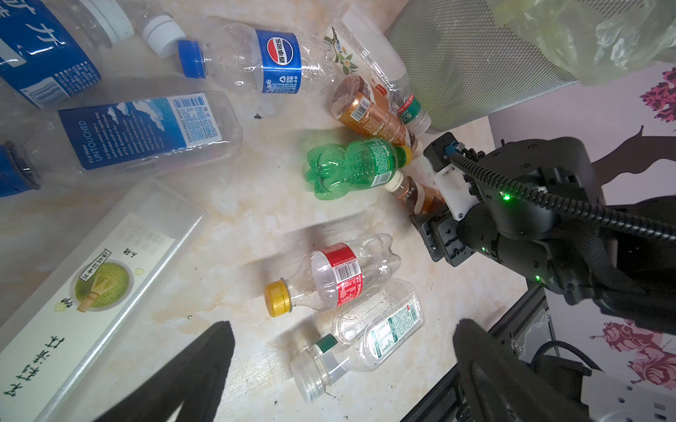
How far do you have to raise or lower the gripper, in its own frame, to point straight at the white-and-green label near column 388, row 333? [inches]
Move the gripper 6.1 inches down.
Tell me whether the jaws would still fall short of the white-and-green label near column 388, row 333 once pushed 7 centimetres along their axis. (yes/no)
yes
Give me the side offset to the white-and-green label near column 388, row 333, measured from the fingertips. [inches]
Looks like 2.2 inches right.
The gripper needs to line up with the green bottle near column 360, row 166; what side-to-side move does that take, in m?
For the green bottle near column 360, row 166: 0.025 metres right.
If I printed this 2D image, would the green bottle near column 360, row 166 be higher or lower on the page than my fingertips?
In the 2D image, the green bottle near column 360, row 166 appears higher than the fingertips.
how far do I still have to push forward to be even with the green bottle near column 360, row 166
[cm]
Around 20.6 centimetres forward.
